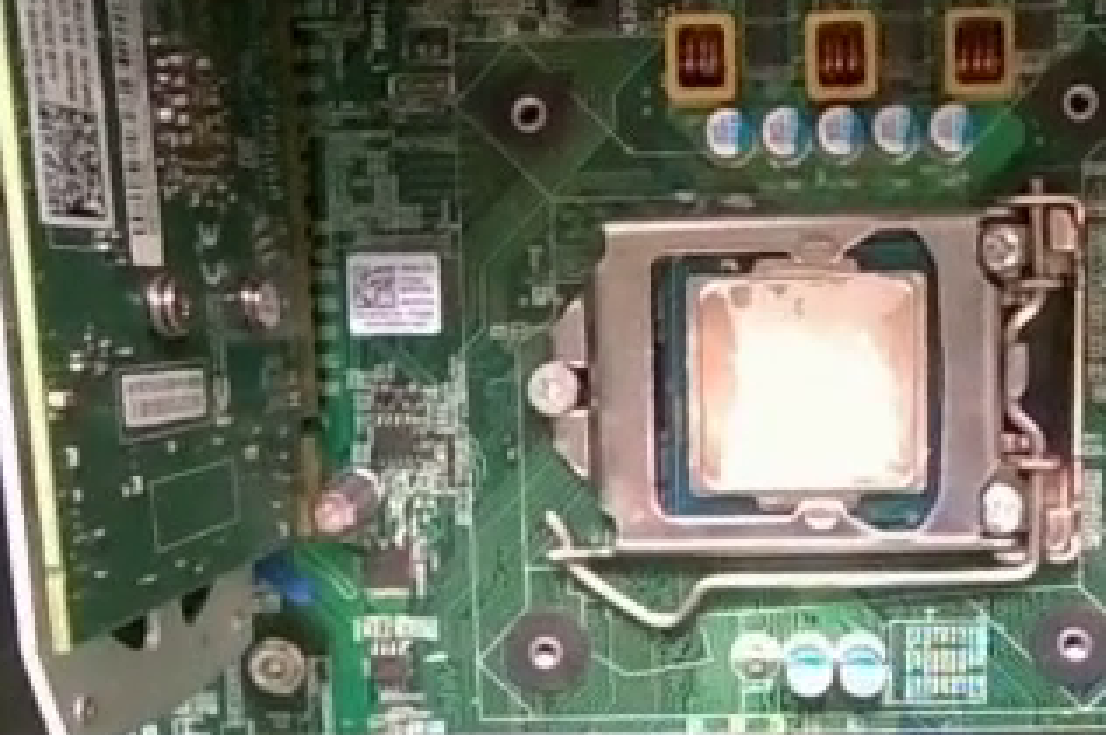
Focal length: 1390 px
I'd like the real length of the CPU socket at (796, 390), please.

7.5 cm

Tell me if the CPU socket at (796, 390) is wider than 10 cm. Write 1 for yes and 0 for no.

0

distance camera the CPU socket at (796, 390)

18.8 cm

